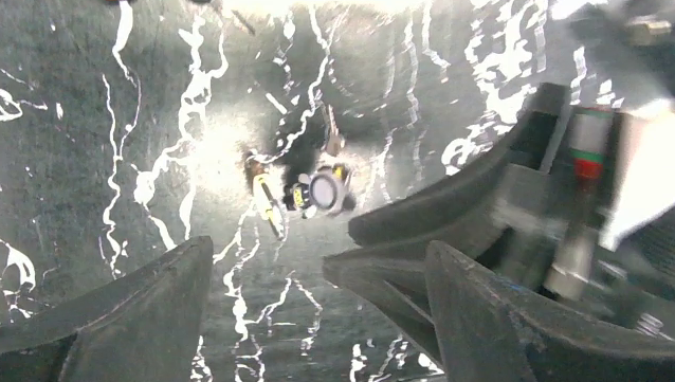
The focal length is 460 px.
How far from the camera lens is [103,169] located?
0.881ft

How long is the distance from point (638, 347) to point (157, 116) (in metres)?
0.26

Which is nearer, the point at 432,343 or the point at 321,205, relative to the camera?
the point at 432,343

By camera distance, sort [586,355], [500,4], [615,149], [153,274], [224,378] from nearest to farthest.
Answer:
1. [586,355]
2. [153,274]
3. [615,149]
4. [500,4]
5. [224,378]

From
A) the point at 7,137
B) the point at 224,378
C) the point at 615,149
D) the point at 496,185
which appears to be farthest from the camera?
the point at 224,378

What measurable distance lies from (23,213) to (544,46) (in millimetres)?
364

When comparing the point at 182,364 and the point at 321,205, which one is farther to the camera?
the point at 321,205

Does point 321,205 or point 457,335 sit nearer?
point 457,335

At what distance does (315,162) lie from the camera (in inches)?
12.19

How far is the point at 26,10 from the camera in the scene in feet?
0.76

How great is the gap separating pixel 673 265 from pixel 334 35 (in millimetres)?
216

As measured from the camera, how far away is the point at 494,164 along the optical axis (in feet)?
0.57

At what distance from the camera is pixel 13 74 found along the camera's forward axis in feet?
0.78

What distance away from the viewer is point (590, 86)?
36.1cm

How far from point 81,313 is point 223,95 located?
21.2cm

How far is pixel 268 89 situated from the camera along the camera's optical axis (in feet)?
0.93

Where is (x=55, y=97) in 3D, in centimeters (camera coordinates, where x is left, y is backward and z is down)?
(15.7, -24.9, -5.2)

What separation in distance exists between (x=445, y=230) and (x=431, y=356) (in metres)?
0.06

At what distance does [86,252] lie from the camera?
0.28 m

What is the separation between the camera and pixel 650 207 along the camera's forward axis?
0.454 feet

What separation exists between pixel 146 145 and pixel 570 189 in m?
0.23

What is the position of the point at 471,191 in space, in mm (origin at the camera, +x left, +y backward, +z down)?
(-53, -181, 0)

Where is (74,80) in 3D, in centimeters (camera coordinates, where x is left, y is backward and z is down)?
(14.6, -24.9, -6.1)
